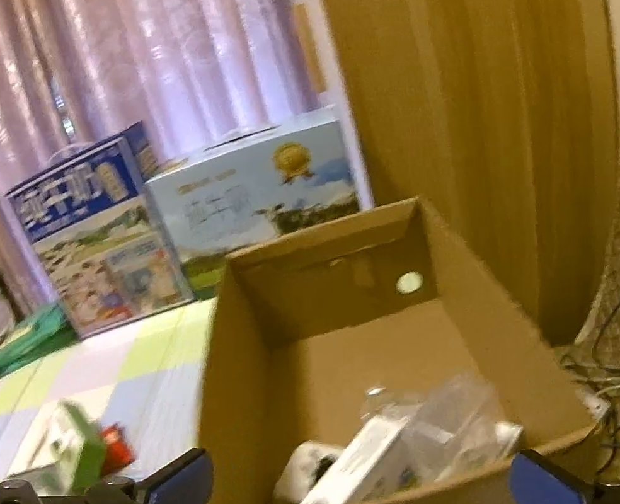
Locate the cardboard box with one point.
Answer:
(263, 371)

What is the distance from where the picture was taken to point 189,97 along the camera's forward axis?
148.5 cm

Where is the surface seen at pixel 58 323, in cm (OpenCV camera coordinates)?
(-42.7, 10.1, 71.4)

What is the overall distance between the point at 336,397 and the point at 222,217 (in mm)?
318

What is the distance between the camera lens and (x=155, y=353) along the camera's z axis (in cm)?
62.0

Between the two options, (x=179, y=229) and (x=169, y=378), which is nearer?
(x=169, y=378)

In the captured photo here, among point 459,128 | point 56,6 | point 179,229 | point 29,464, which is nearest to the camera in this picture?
point 29,464

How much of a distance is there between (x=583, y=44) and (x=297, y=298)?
0.682 metres

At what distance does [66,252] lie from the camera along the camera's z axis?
660mm

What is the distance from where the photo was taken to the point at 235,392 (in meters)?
0.368

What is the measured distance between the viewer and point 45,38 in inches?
52.14

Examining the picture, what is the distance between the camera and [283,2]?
1.356 meters

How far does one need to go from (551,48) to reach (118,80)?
131.9 centimetres

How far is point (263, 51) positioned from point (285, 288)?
3.750 feet

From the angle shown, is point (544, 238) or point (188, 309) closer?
point (188, 309)

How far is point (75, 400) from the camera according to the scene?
578 millimetres

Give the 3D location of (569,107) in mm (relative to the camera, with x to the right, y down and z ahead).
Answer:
(456, -285, 743)

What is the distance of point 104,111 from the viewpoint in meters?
1.474
